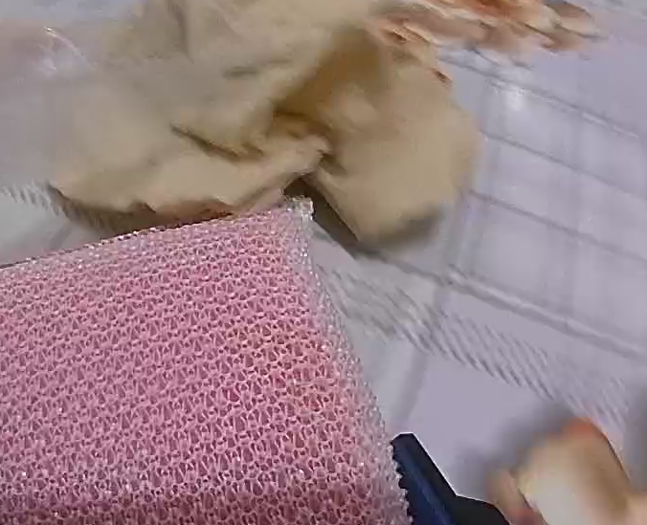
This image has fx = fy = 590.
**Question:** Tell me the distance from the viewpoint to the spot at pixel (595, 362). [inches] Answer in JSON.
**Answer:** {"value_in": 5.5}

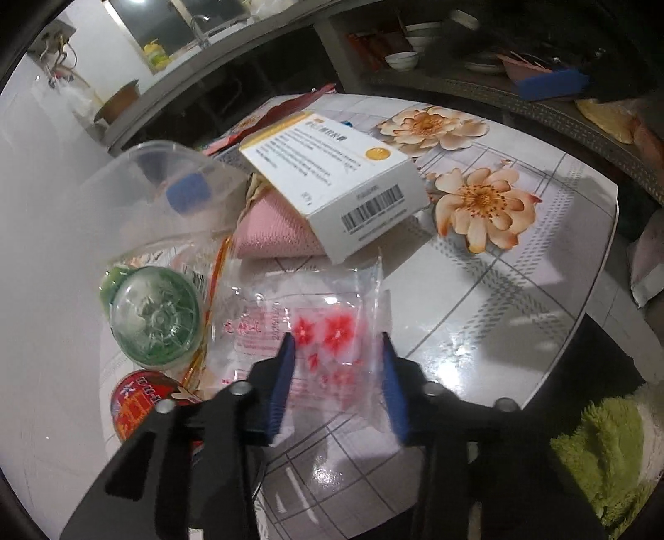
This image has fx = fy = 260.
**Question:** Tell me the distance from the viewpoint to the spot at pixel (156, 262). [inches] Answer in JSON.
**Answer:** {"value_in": 11.7}

